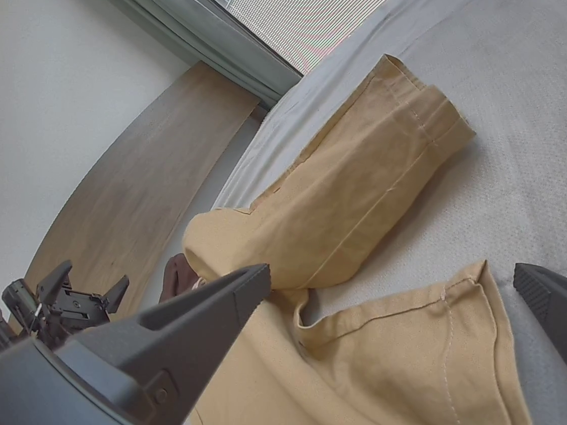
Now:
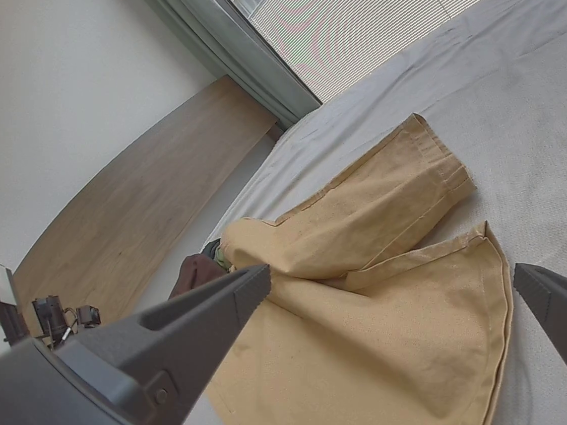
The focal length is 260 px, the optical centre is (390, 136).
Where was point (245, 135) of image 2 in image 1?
[227, 120]
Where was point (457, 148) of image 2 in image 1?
[443, 85]
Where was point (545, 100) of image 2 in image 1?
[559, 5]
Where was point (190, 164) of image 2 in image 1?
[172, 160]
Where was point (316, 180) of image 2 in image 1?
[289, 155]
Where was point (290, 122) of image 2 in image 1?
[273, 100]
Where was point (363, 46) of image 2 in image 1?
[340, 9]
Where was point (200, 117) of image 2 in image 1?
[178, 109]
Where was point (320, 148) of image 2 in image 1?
[296, 121]
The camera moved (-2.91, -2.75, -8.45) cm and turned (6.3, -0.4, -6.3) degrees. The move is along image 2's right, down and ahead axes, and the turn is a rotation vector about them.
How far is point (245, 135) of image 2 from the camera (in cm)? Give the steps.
Same point in image 1: (227, 120)
Lens distortion: too large to triangulate
Depth ≈ 120.8 cm
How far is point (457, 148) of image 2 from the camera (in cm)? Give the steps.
Same point in image 1: (443, 85)
Lens distortion: small
Without the rotation = (443, 85) rotated by (-6.3, 0.4, 6.3) degrees = (448, 120)
Parallax in y = 120 - 148 = -28 px
Pixels from centre = 120 - 136 = -16 px
Depth = (focal length × move down - pixels from centre × move ahead) / parallax = (260 × (-2.75) - (-16) × (-8.45)) / (-28) = (-715 - 135.2) / (-28) = -850.2 / (-28) = 30.4 cm
